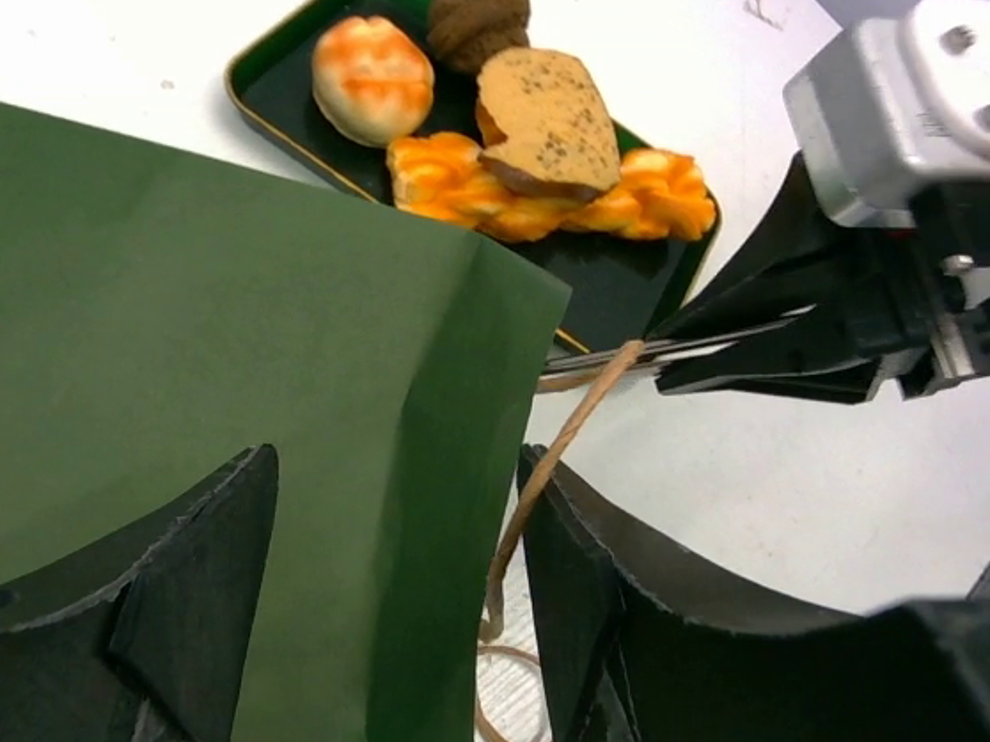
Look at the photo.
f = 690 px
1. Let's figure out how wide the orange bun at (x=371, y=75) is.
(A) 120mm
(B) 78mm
(B) 78mm
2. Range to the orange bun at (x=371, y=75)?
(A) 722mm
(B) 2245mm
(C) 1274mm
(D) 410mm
(D) 410mm
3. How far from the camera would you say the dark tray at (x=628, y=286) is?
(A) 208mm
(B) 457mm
(B) 457mm
